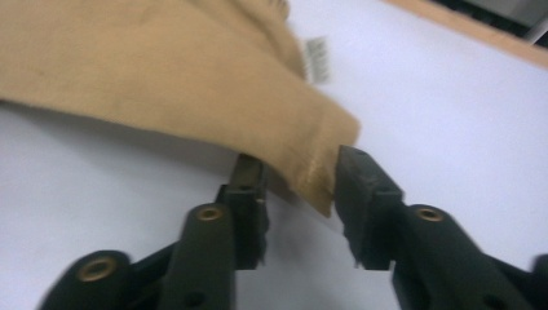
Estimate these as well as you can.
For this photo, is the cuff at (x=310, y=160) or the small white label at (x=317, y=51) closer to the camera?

cuff

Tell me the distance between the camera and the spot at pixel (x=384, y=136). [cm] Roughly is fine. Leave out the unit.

17

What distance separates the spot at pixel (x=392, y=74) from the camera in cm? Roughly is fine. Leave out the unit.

21

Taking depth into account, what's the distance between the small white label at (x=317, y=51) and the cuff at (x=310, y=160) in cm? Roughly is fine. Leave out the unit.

13

